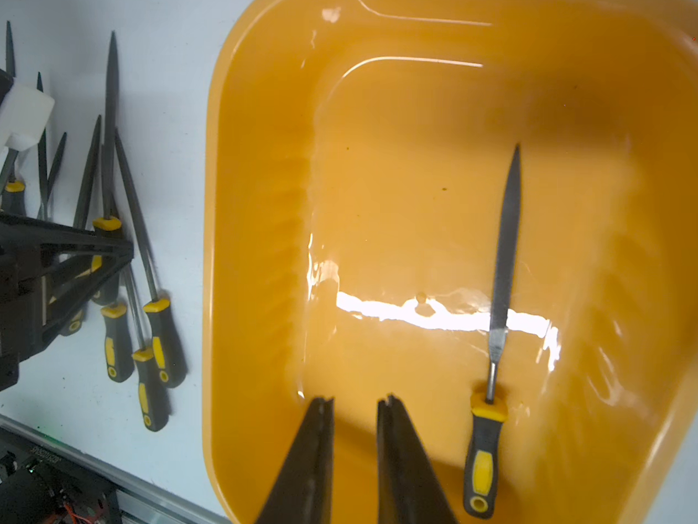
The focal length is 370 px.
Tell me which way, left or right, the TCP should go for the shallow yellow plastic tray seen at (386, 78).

Should be right.

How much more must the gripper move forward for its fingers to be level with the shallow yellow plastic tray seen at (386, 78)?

I'd say 11.8 cm.

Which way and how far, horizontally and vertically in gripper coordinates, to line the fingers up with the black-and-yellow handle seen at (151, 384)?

You'd move 14.9 cm to the left and 15.0 cm down.

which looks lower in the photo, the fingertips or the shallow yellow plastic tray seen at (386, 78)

In the photo, the fingertips appear lower than the shallow yellow plastic tray seen at (386, 78).

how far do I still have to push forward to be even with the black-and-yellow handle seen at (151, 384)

13.2 cm from the fingertips.

